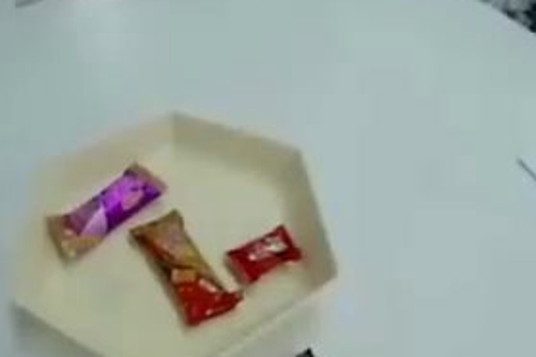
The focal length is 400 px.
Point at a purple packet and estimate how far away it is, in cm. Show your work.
Position in the image: (87, 225)
Edge pixels: (55, 241), (158, 178)
Size in the image = sqrt((158 - 55)^2 + (241 - 178)^2) = 121 px
True size ≈ 8.8 cm
Distance from the camera = focal length * true size / size in the image = 400 * 8.8 / 121 = 29.1 cm
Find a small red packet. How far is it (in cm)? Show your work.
Position in the image: (271, 250)
Edge pixels: (232, 272), (292, 241)
Size in the image = sqrt((292 - 232)^2 + (272 - 241)^2) = 68 px
True size ≈ 4.4 cm
Distance from the camera = focal length * true size / size in the image = 400 * 4.4 / 68 = 25.9 cm
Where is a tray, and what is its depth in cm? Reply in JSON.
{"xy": [237, 183], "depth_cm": 31.2}
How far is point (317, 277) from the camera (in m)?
0.240
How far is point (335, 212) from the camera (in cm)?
30.2
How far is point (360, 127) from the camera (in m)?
0.373
